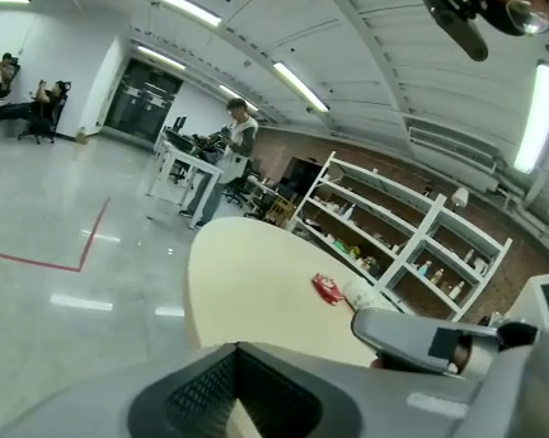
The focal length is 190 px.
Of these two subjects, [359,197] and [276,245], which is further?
[359,197]

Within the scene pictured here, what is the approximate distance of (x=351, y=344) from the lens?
0.304 meters

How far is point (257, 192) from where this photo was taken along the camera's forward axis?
532.9 centimetres

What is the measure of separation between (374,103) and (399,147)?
3.827 feet

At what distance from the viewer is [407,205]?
3.060 m

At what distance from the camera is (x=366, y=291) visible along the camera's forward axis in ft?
1.497

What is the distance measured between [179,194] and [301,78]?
3103mm

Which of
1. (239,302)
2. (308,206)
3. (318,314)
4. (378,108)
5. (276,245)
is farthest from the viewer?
(308,206)

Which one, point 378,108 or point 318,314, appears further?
point 378,108

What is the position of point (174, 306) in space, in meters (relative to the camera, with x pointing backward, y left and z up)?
(-0.976, 0.595, -0.529)

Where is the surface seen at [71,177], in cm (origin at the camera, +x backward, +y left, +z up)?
(-149.0, 229.3, 61.5)

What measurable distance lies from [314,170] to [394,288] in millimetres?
2677

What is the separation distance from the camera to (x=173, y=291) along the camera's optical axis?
1083 mm

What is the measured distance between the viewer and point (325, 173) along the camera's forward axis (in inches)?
154.02

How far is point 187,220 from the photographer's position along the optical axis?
2271 mm

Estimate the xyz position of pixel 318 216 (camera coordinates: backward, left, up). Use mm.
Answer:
(-4055, -905, 61)

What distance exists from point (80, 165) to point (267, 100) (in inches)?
196.50

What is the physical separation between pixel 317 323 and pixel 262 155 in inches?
256.14

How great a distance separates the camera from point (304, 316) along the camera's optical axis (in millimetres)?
302

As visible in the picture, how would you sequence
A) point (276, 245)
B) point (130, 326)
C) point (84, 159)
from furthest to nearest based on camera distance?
point (84, 159)
point (130, 326)
point (276, 245)

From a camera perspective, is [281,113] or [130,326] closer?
[130,326]

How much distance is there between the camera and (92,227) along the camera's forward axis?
42.36 inches

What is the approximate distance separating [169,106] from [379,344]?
263.62 inches
